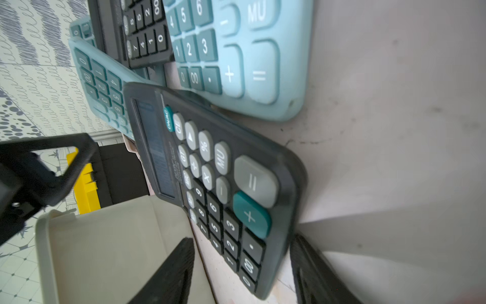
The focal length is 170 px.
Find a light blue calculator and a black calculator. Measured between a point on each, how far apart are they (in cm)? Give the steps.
Light blue calculator: at (240, 43), depth ≈ 7.8 cm
Black calculator: at (218, 170), depth ≈ 9.2 cm
Gap in the image plane ≈ 5.7 cm
Depth gap = 9.2 − 7.8 = 1.4 cm
Total distance = √(gap in the image plane² + depth gap²) = √(5.7² + 1.4²) = 5.9 cm
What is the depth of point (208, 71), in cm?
10.4
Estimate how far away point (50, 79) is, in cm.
45.9
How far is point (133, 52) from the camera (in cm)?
18.1
